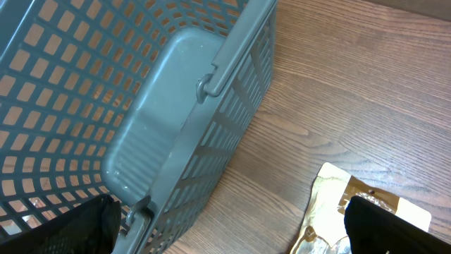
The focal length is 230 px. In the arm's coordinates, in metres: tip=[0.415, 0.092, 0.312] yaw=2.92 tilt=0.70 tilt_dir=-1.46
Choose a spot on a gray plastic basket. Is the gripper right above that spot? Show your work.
Gray plastic basket: at (135, 78)
Where the gripper would land: (273, 183)
Offset right in the image ~ -0.250 m
Offset up in the image ~ 0.191 m
Image right, in the arm's axes = (cos(yaw), sin(yaw)) = (cos(2.92), sin(2.92)) = (-0.976, 0.220)
Image up, in the arm's axes = (-sin(yaw), cos(yaw)) = (-0.220, -0.976)
Move = offset right * image right + offset up * image up = -0.250 * (-0.976, 0.220) + 0.191 * (-0.220, -0.976) = (0.202, -0.241) m
Goal = tip + move = (0.415, 0.092) + (0.202, -0.241) = (0.617, -0.149) m
Distance to move = sqrt(0.202**2 + (-0.241)**2) = 0.314 m
Lined up (within 0.02 m)? 0.314 >= 0.02, so no
